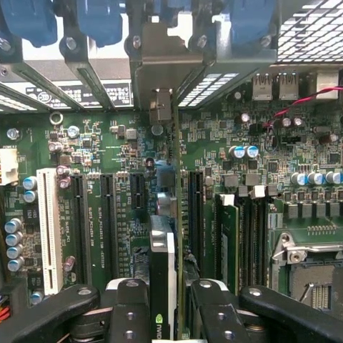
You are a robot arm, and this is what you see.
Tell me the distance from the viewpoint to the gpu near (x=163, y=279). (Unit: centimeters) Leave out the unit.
13.1
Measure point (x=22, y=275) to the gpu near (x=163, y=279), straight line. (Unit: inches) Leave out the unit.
4.8
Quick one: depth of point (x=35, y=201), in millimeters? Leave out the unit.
189
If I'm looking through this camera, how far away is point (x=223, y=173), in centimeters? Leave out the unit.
20.6
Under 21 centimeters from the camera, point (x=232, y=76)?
Yes.
